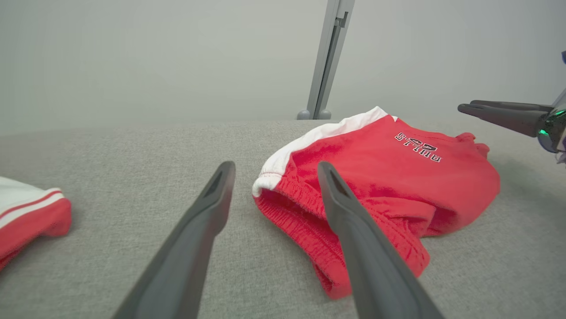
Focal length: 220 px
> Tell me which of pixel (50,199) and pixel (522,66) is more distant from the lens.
pixel (522,66)
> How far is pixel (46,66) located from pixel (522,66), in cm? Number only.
138.6
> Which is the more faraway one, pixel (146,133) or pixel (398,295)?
pixel (146,133)
